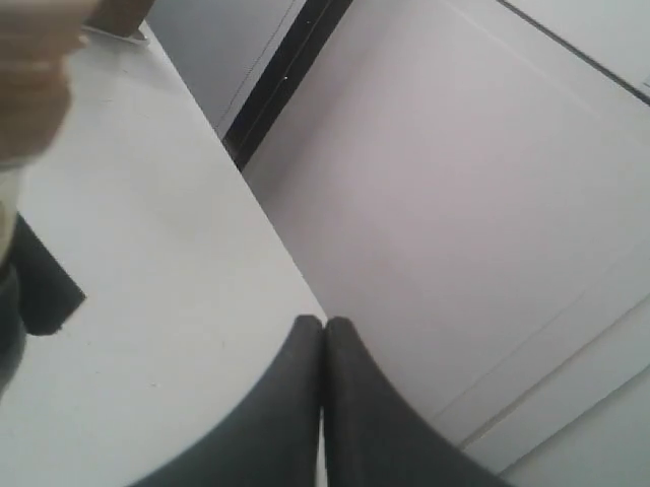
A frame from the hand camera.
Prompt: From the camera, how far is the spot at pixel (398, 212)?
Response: Looks like 91.5 cm.

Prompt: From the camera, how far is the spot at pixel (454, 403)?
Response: Looks like 81.1 cm.

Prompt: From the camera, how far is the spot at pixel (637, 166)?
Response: Looks like 67.6 cm.

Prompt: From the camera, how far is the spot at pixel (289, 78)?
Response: Looks like 109.1 cm.

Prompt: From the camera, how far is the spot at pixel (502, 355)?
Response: Looks like 76.7 cm.

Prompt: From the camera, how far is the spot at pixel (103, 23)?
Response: Looks like 68.5 cm.

